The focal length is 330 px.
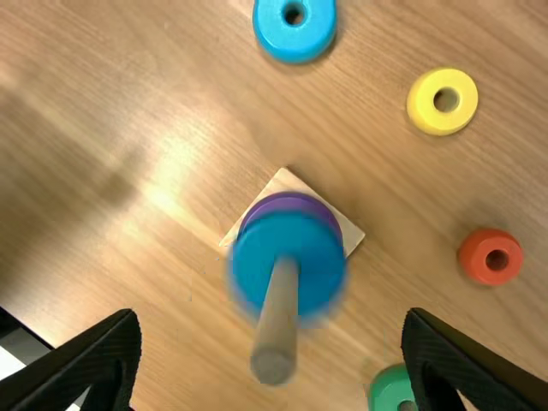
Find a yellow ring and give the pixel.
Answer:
(443,100)

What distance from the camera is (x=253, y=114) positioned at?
0.880ft

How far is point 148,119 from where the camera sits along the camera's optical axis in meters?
0.276

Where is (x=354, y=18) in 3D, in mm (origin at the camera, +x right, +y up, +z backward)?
(66, 145, -252)

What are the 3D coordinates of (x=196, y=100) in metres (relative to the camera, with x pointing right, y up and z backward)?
(-0.059, 0.087, -0.271)

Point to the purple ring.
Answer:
(283,202)

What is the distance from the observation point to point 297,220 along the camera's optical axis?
19.4cm

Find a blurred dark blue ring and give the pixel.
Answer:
(265,257)

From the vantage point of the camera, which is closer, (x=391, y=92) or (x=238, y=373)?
(x=391, y=92)

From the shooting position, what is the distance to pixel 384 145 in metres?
0.263

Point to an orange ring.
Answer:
(491, 257)

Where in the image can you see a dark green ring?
[392, 392]

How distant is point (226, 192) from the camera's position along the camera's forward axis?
0.913 ft

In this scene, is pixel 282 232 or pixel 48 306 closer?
pixel 282 232

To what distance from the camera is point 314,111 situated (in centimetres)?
26.4

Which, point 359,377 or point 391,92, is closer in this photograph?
point 391,92

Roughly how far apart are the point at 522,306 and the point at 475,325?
1.59 inches

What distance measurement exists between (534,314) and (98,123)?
0.397 meters

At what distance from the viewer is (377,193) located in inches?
10.57

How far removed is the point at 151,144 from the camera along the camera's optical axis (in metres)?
0.278

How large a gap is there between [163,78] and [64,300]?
219 mm

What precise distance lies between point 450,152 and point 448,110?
3.5 cm

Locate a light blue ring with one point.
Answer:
(295, 30)
